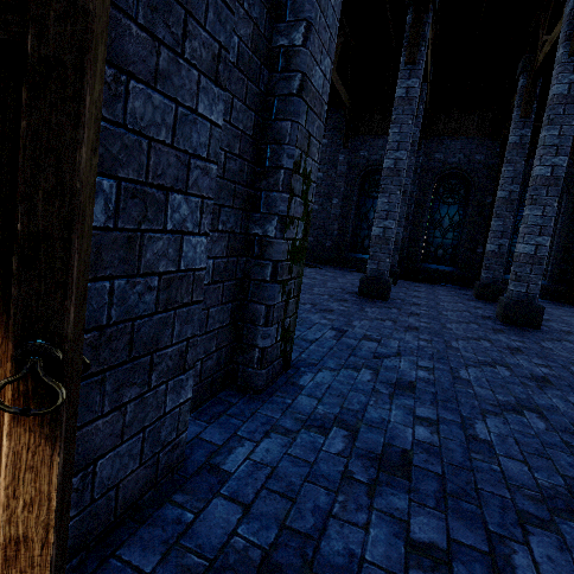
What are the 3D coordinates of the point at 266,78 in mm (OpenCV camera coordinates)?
(-171, -1662, 2936)

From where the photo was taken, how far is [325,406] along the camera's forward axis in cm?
330

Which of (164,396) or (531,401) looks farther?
(531,401)

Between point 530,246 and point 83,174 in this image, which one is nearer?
point 83,174

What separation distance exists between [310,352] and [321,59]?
3127mm

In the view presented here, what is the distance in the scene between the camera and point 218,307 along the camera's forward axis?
289cm

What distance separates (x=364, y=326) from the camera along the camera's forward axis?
6456 mm

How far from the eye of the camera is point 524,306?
8572 mm

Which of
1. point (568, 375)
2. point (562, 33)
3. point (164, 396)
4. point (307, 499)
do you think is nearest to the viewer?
point (164, 396)

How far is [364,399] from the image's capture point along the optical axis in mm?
3582

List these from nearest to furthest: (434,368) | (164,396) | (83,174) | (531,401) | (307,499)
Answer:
1. (83,174)
2. (164,396)
3. (307,499)
4. (531,401)
5. (434,368)

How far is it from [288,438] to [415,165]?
616 inches

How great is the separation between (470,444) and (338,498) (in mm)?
1409

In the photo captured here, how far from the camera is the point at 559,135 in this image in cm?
813

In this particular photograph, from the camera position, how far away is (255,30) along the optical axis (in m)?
2.63

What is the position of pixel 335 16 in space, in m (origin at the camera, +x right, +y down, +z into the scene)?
(0.43, -2.45, 3.36)

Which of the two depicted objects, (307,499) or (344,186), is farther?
(344,186)

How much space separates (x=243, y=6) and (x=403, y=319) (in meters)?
6.21

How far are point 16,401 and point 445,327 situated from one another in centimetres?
739

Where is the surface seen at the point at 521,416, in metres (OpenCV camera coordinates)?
(2.12, 1.18, 3.78)

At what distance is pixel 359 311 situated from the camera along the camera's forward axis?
25.4ft

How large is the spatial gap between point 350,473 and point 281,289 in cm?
148

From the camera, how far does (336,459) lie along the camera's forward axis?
256 cm
